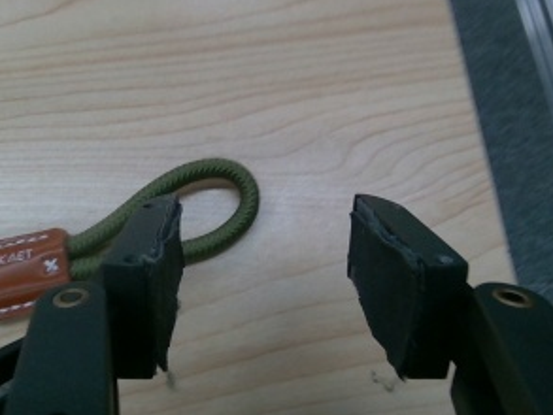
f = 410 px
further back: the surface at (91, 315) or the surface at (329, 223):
surface at (329, 223)
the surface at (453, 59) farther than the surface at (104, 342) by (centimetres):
11.1
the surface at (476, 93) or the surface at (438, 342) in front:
surface at (438, 342)
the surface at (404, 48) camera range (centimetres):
16.7
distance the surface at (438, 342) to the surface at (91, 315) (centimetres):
6.0
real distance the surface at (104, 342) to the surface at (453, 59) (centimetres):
16.5
